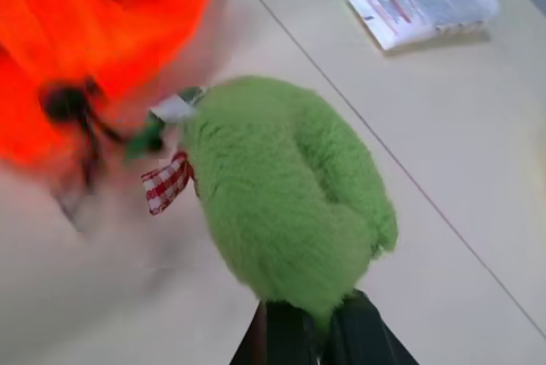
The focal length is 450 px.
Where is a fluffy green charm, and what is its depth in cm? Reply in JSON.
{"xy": [299, 210], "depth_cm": 8.1}
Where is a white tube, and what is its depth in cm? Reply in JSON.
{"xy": [400, 17], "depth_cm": 35.7}
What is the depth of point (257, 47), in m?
0.296
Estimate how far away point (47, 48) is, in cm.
18.7
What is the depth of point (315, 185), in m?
0.090
